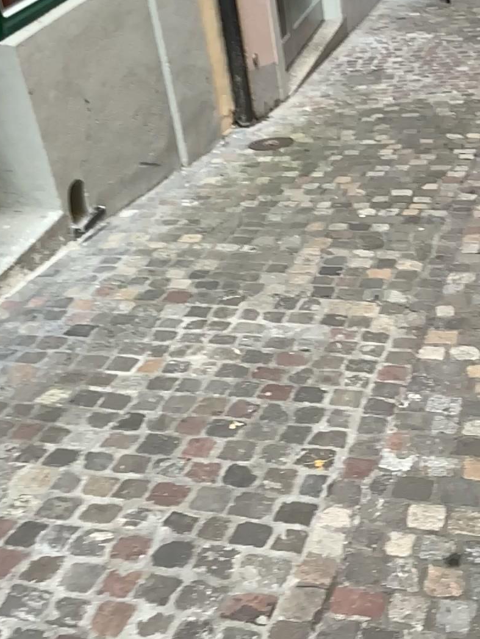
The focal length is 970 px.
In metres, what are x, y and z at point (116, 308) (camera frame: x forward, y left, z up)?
(3.58, 0.45, 0.04)

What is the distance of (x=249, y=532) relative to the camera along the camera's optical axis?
2354mm

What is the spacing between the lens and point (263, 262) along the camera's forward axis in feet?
12.7

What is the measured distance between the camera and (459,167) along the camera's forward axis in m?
4.82

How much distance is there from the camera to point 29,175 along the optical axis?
4043 millimetres

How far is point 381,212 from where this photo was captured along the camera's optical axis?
431 cm

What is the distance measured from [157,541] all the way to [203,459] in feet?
1.14

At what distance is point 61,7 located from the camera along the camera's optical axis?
160 inches

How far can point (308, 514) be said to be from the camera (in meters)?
2.40

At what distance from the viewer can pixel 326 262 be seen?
3.82 metres

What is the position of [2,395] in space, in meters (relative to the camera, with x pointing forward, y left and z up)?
(3.08, 0.73, -0.23)

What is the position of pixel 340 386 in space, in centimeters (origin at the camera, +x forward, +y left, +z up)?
(294, -30, -20)

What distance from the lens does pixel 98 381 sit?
10.2 feet
